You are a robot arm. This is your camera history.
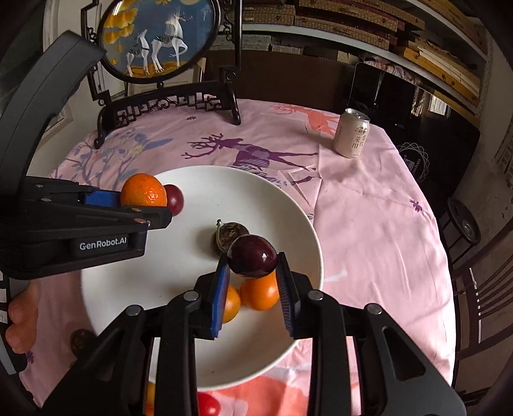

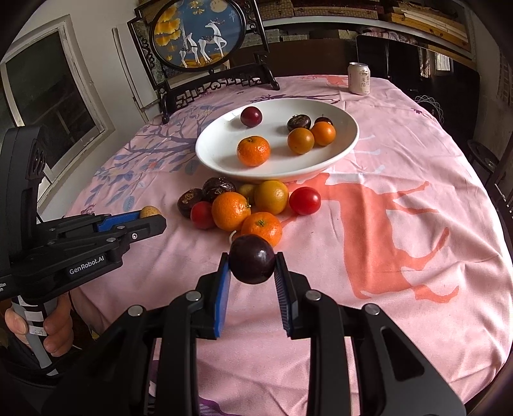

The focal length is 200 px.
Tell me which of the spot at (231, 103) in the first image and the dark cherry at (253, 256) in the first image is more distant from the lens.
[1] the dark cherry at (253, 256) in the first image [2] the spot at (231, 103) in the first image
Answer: [2] the spot at (231, 103) in the first image
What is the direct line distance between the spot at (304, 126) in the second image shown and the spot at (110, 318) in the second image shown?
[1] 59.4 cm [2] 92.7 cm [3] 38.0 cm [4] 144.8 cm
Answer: [3] 38.0 cm
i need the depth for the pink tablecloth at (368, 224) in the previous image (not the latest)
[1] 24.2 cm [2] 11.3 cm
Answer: [1] 24.2 cm
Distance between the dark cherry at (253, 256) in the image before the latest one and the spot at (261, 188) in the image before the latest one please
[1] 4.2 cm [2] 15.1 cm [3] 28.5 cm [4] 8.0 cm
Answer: [2] 15.1 cm
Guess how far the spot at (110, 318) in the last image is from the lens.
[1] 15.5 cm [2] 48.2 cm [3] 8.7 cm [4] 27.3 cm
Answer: [1] 15.5 cm
